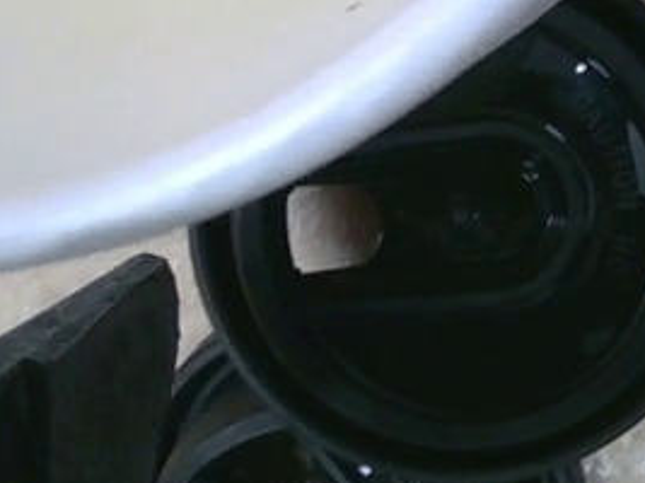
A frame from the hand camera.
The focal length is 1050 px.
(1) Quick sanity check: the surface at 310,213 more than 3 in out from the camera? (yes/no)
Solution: Yes.
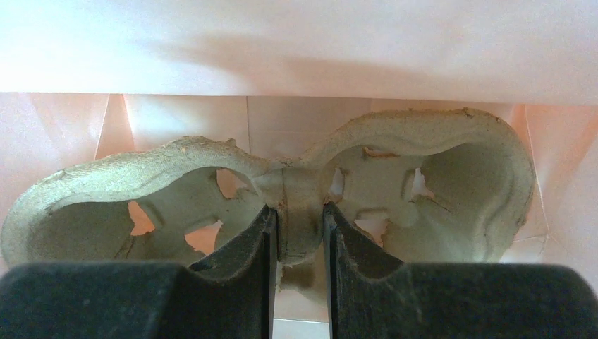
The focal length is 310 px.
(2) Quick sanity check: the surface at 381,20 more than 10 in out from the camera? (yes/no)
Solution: No.
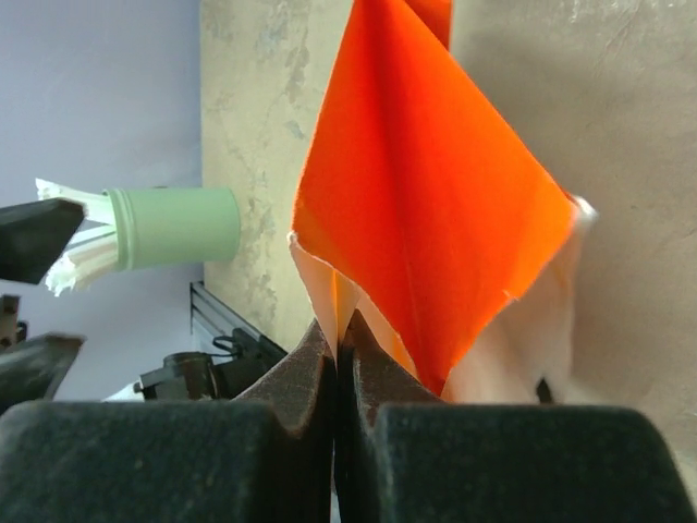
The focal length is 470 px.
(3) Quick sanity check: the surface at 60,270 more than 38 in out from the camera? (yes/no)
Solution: No.
